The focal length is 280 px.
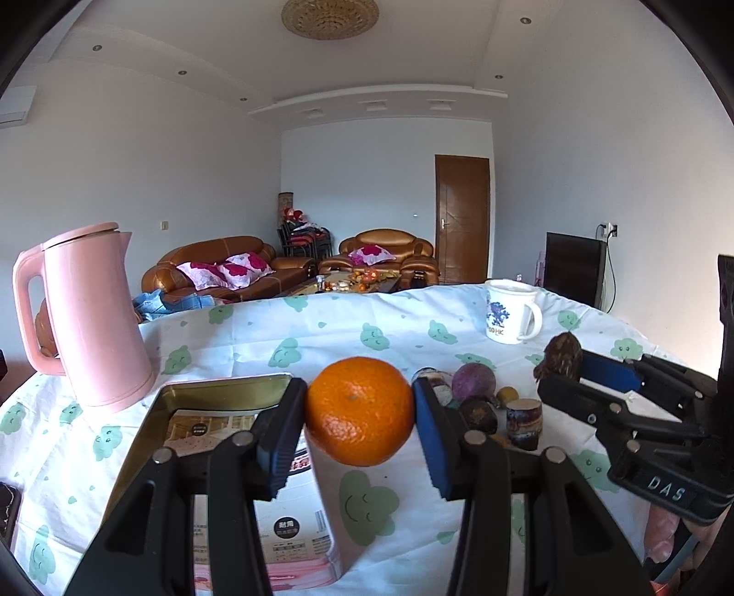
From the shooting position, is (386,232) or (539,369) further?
(386,232)

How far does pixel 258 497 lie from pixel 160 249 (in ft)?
9.89

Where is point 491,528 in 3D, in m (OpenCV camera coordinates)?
(0.029, 0.047, 0.043)

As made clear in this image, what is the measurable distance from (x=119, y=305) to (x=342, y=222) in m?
4.33

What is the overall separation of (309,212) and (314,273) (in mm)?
1416

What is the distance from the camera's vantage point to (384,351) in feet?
1.39

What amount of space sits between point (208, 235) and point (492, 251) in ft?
13.26

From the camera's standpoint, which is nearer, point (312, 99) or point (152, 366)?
point (152, 366)

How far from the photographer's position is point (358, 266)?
3.41 metres

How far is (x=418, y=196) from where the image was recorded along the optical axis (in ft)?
13.08

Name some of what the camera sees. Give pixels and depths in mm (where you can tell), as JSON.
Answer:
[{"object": "tin", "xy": [220, 390], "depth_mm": 262}, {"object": "pink kettle", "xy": [92, 317]}, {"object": "table", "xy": [321, 330], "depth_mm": 454}]

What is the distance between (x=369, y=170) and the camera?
401.3 cm

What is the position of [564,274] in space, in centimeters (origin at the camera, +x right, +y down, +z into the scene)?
(134.1, -25.8, 146.8)

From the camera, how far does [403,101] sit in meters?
3.10

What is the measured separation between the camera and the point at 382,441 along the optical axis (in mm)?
95

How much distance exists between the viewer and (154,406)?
0.21m

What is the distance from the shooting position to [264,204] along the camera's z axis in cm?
394.4

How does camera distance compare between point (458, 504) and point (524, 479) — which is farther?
point (458, 504)
